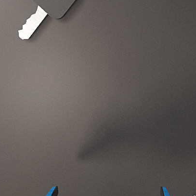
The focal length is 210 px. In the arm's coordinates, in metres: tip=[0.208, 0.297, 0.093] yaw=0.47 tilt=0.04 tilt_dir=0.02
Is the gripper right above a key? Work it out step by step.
Key: pixel (46, 8)
Going straight down, the gripper lands at: (110, 163)
Offset right in the picture ≈ -0.041 m
Offset up in the picture ≈ 0.123 m
Picture right, in the arm's axes = (cos(yaw), sin(yaw)) = (cos(0.47), sin(0.47)) = (0.892, 0.453)
Picture up, in the arm's axes = (-sin(yaw), cos(yaw)) = (-0.453, 0.892)
Move = offset right * picture right + offset up * picture up = -0.041 * (0.892, 0.453) + 0.123 * (-0.453, 0.892) = (-0.092, 0.091) m
Target = tip + move = (0.208, 0.297) + (-0.092, 0.091) = (0.116, 0.388) m
Length of the move = sqrt((-0.092)^2 + 0.091^2) = 0.129 m
Lined up (within 0.02 m)? 0.129 >= 0.02, so no
